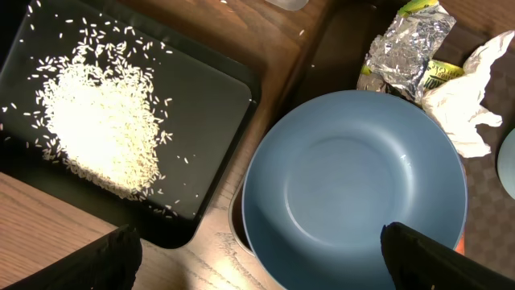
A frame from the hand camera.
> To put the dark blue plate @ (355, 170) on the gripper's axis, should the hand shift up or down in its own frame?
Shift down.
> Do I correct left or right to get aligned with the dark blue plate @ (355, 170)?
Right, no doubt.
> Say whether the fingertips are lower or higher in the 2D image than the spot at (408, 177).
In the 2D image, the fingertips appear lower than the spot at (408, 177).
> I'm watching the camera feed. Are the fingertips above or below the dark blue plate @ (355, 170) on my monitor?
The fingertips appear below the dark blue plate @ (355, 170) in the image.
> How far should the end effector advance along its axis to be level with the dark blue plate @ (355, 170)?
About 167mm.
